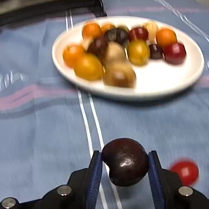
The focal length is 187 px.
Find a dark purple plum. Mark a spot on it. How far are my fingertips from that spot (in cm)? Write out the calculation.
Where the fingertips would meet: at (123, 156), depth ≈ 13.1 cm
Dark purple plum: at (126, 162), depth ≈ 10.9 cm
Forward = object depth - fingertip depth = 10.9 - 13.1 = -2.2 cm
Right of the fingertips ≈ 0.1 cm
Down from the fingertips ≈ -0.2 cm
Straight-line distance = sqrt(forward^2 + right^2 + down^2) = sqrt((-2.2)^2 + 0.1^2 + (-0.2)^2) = 2.2 cm
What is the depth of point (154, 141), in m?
0.211
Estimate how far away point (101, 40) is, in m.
0.263
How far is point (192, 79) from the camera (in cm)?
24.2
